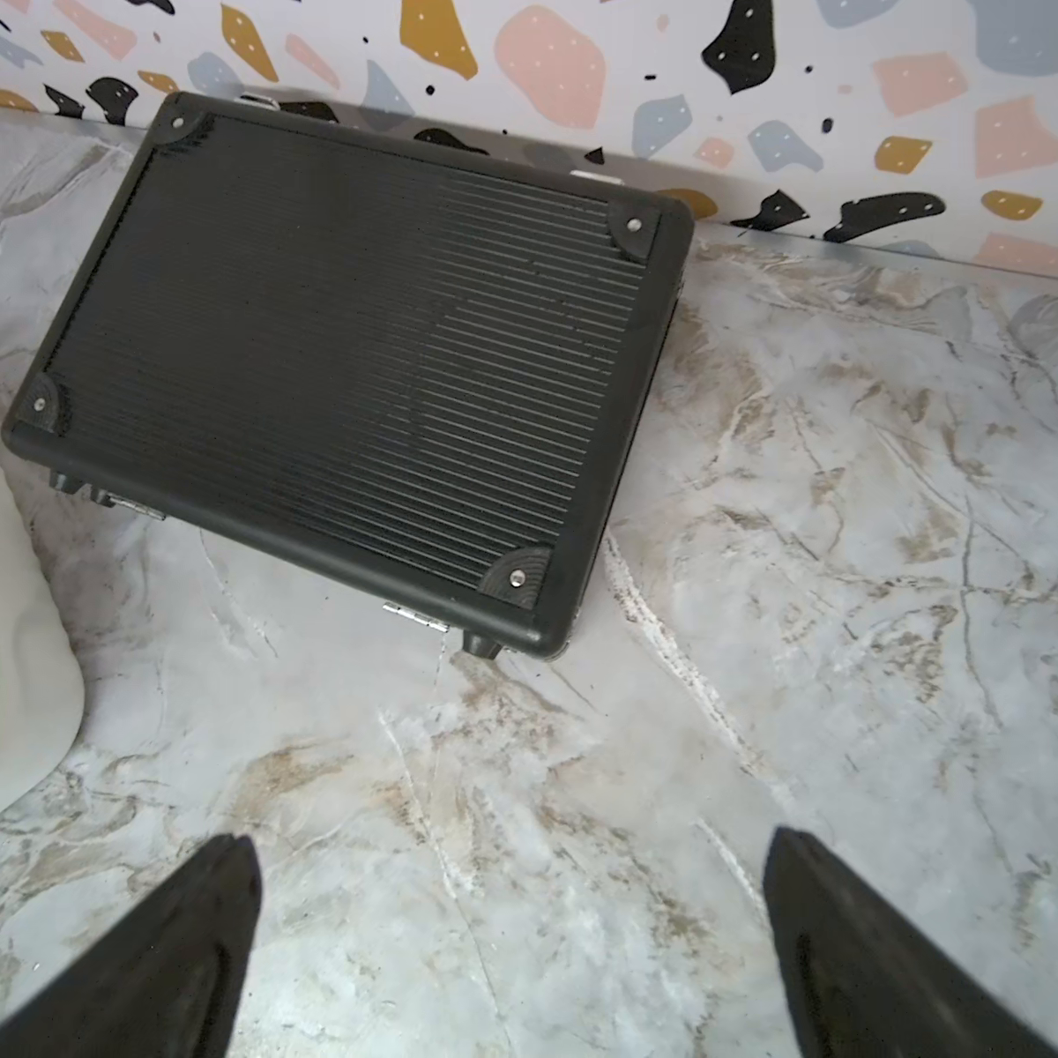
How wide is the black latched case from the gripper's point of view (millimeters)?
201
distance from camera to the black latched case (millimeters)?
274
